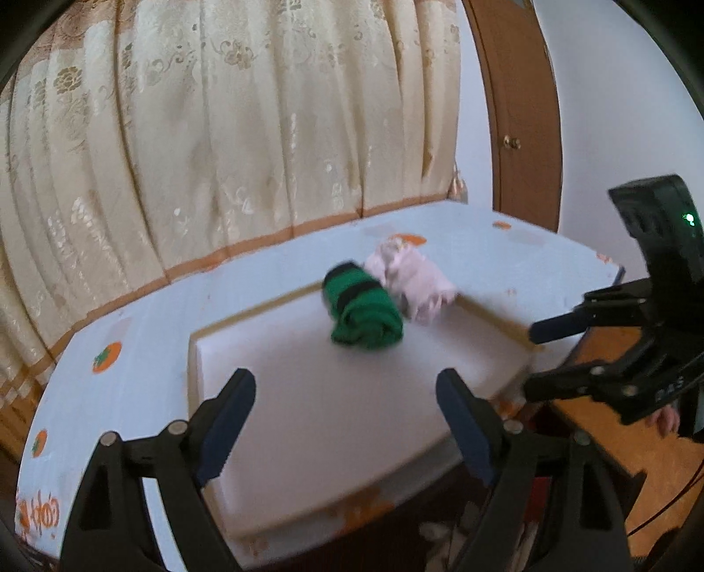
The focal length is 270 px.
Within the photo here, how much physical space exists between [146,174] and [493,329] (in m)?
0.646

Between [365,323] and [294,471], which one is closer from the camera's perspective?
[294,471]

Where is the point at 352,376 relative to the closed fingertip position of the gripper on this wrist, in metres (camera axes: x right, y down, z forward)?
(0.008, 0.040, 0.127)

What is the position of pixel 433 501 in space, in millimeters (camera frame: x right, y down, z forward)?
(68, 153, 154)

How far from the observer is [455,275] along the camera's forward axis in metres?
0.385

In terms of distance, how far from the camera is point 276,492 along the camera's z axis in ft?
0.536

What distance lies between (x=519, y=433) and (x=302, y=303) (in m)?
0.318

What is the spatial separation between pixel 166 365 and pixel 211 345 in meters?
0.081

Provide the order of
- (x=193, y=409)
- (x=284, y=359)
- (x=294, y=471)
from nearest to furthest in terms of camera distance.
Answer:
(x=294, y=471) < (x=193, y=409) < (x=284, y=359)

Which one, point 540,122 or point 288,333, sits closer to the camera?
point 288,333

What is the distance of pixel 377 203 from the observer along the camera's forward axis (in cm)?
68.8

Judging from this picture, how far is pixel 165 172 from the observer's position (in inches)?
16.27

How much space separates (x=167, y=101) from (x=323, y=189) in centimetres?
42.6

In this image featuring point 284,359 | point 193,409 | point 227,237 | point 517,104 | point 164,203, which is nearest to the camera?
point 193,409

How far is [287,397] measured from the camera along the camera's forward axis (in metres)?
0.244

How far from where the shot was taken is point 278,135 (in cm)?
50.1

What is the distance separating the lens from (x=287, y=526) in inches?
4.99

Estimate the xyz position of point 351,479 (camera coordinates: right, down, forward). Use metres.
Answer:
(0.005, 0.134, 0.169)

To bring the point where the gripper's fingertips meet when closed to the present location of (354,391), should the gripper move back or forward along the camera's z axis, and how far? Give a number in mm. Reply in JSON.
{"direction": "forward", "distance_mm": 111}

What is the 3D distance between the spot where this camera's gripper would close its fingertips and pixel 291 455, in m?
0.119

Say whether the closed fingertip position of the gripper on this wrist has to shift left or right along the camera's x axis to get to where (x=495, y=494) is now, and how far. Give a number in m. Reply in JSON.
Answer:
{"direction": "right", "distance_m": 0.037}

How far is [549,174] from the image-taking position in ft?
3.553

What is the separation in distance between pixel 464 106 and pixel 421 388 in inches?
37.78

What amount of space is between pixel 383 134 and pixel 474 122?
479 millimetres

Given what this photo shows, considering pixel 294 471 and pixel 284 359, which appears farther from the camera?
pixel 284 359

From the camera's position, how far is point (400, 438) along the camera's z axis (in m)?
0.194

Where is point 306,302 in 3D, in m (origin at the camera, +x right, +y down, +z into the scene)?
(-0.052, 0.002, 0.361)
